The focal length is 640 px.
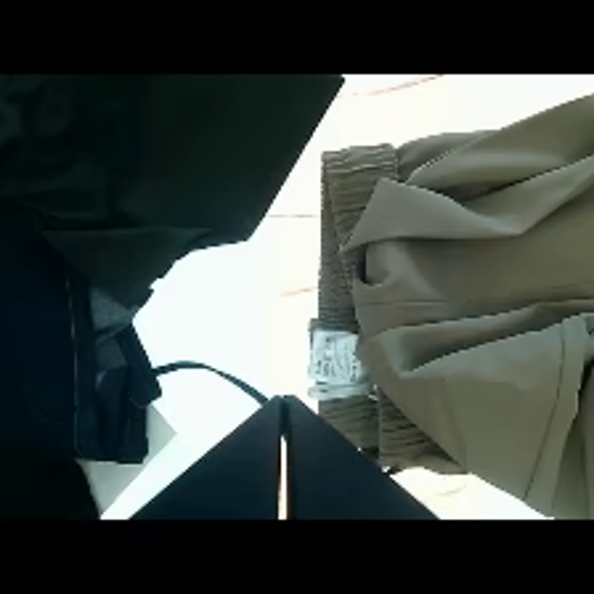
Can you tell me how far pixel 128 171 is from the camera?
0.506 meters

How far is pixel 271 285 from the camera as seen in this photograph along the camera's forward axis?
1.585ft

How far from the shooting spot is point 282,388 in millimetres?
474

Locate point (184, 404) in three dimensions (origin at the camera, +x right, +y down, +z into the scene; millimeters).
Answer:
(-72, 75, 494)

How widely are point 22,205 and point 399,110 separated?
0.292 meters

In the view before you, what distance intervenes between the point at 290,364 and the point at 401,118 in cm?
19.9

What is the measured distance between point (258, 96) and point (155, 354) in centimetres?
21.8

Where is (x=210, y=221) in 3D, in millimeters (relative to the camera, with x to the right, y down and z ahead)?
(-51, -67, 495)

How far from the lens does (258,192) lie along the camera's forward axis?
0.493m

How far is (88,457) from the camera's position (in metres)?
0.452

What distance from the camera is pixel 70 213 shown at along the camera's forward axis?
19.22 inches

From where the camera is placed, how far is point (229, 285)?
0.493m

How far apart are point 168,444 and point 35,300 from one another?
14.7 centimetres

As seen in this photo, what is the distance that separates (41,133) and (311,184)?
212 mm

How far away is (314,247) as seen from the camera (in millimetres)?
475

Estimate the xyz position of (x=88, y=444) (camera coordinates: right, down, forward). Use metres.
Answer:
(-0.131, 0.096, 0.445)

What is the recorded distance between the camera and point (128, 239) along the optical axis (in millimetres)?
481
